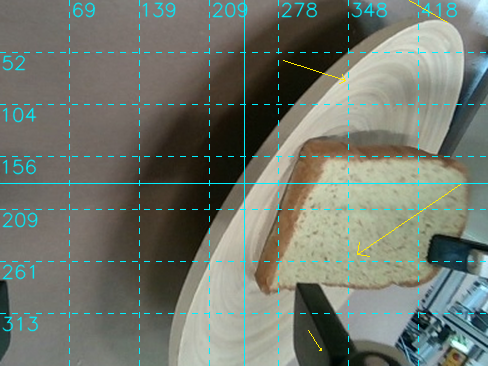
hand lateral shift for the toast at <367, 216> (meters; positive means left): -0.135
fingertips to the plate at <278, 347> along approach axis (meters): 0.213
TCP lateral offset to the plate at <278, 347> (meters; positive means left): -0.088
